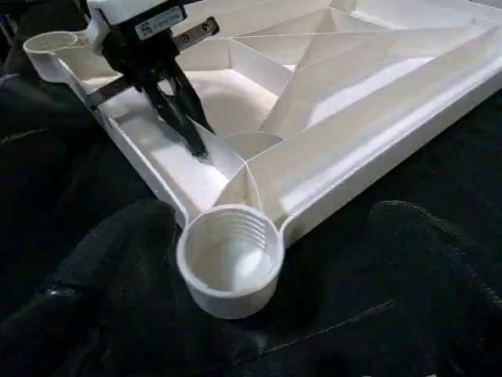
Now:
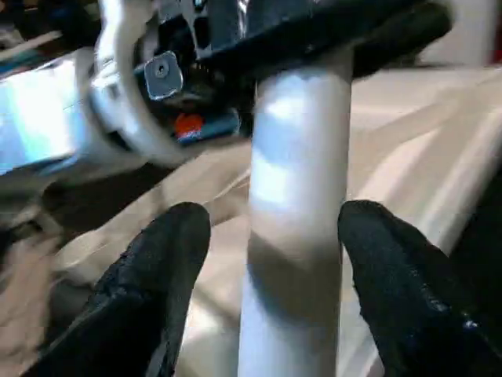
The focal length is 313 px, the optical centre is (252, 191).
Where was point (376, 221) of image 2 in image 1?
on the gripper
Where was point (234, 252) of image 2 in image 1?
[230, 83]
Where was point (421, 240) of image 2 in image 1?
on the gripper
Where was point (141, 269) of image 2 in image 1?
on the gripper
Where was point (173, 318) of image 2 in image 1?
on the gripper
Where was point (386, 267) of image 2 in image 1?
on the gripper
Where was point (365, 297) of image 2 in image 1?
on the gripper
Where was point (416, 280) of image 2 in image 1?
on the gripper
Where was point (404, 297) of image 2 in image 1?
on the gripper
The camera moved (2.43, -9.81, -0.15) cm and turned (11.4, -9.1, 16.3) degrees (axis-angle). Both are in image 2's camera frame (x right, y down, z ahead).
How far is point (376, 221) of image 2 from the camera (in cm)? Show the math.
Match in image 1: it moves with the camera, so can't triangulate
Depth by eye ≈ 8.5 cm
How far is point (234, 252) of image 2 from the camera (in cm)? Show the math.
Match in image 1: (230, 83)
Lens distortion: small
With the camera's turn undone = (230, 83) rotated by (-11.4, 9.1, -16.3) degrees = (260, 152)
Disparity in y = 152 - 252 = -100 px
Pixels from centre = 152 - 191 = -39 px
Depth = (focal length × move down - pixels from centre × move ahead) / disparity = (313 × (-9.81) - (-39) × (-0.15)) / (-100) = (-3070.53 - 5.85) / (-100) = -3076.38 / (-100) = 30.8 cm
